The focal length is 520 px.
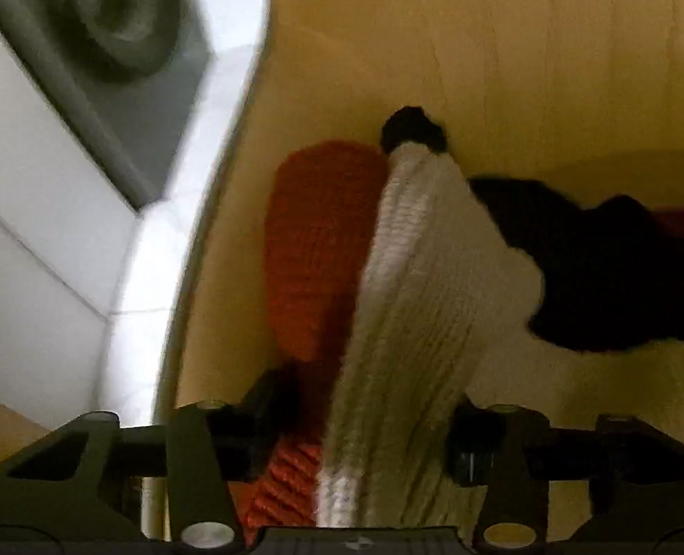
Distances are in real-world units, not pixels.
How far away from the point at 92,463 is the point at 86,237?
1.03 meters

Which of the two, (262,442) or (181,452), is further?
(262,442)

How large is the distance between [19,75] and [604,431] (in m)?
1.03

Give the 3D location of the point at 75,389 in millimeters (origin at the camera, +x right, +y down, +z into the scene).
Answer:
(-517, 221, 894)

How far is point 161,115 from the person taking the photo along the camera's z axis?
1.21 m

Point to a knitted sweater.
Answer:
[424, 304]

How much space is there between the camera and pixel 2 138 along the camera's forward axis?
0.75 metres

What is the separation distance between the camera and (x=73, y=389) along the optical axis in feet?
2.92

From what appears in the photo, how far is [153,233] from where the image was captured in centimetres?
113.1

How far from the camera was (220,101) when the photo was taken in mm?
1359

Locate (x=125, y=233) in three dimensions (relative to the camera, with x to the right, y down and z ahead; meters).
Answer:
(-0.490, -0.096, 1.100)

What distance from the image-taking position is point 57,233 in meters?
0.89

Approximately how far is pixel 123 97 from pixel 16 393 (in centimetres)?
68.2

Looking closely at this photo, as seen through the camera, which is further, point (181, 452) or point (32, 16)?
point (32, 16)

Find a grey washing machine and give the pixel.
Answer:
(98,5)

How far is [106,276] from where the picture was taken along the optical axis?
3.379 ft

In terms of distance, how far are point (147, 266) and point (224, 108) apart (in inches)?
20.27

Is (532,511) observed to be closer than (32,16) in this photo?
Yes

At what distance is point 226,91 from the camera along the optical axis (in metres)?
1.38
